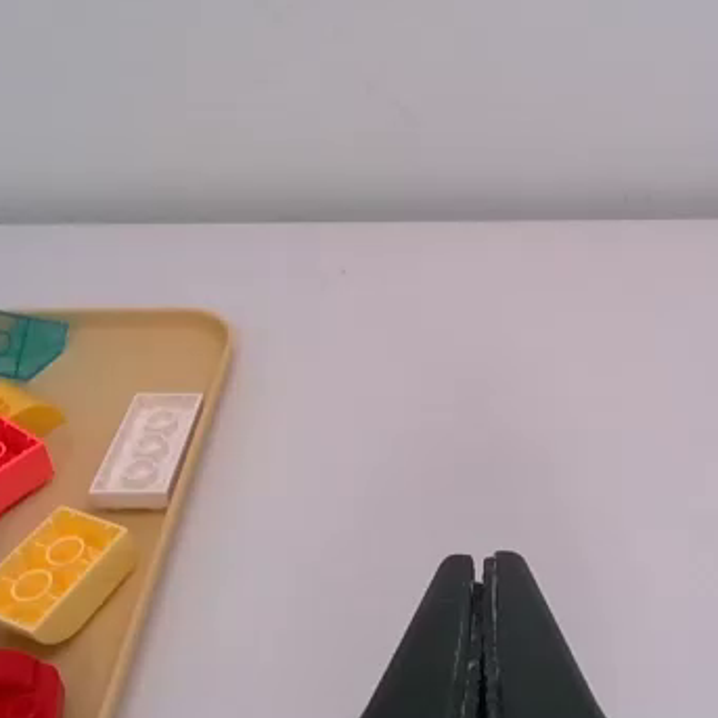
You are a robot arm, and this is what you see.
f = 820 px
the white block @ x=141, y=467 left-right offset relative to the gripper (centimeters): 14.3 left
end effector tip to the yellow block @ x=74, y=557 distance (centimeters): 25.3
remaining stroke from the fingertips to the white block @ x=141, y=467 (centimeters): 21.4
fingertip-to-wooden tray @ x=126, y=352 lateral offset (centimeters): 18.4 left
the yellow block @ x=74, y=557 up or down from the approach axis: down
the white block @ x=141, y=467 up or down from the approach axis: down
